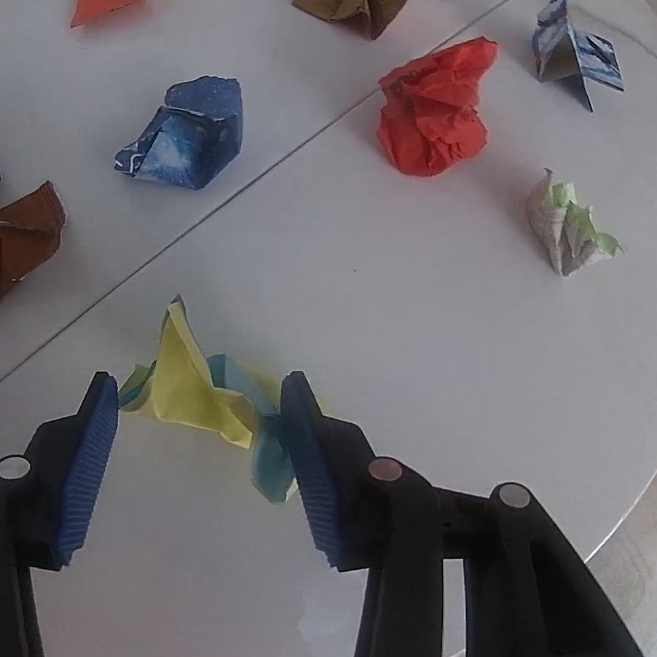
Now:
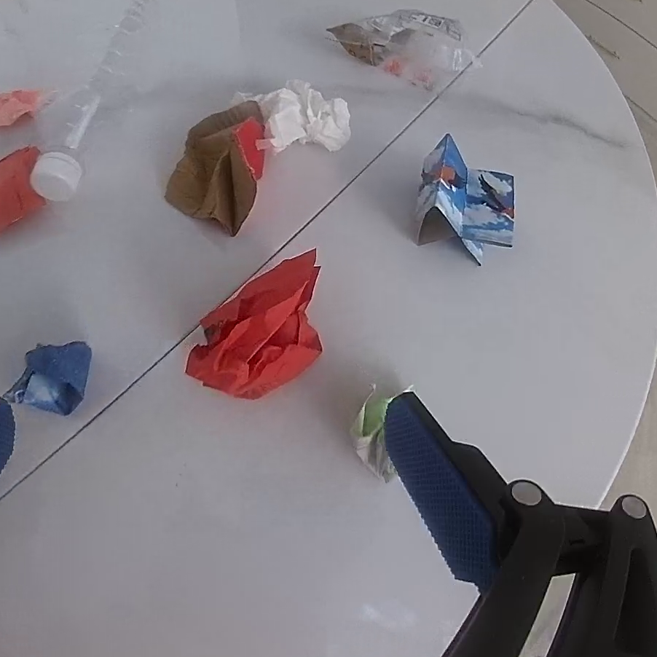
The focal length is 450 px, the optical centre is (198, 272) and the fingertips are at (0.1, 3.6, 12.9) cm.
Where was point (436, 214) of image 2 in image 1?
[567, 44]
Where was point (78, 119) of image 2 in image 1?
out of view
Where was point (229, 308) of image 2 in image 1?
[419, 62]
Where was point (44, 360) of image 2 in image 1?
[199, 93]
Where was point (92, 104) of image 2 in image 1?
out of view
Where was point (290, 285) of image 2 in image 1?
[473, 56]
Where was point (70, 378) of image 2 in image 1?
[230, 118]
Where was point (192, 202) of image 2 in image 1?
[326, 8]
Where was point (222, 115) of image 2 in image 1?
out of view
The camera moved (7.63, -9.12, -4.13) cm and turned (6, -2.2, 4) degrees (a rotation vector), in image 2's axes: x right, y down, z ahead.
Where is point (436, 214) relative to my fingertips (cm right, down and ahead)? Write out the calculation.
Same point in image 1: (567, 44)
Lens distortion: too large to triangulate
Depth ~ 20.6 cm
Right of the camera ~ 12.2 cm
Down from the camera ~ -3.0 cm
From the fingertips = (right, down, depth) - fingertips = (12.2, -3.0, 20.6) - (0.1, 3.6, 12.9) = (12.1, -6.6, 7.7) cm
Between the fingers? no
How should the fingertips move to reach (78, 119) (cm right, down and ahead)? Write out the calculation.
Same point in image 1: out of view, so can't triangulate
Depth ~ 27.4 cm
Right of the camera ~ -7.9 cm
Down from the camera ~ -10.0 cm
From the fingertips = (right, down, depth) - fingertips = (-7.9, -10.0, 27.4) - (0.1, 3.6, 12.9) = (-8.0, -13.6, 14.5) cm
Between the fingers? no
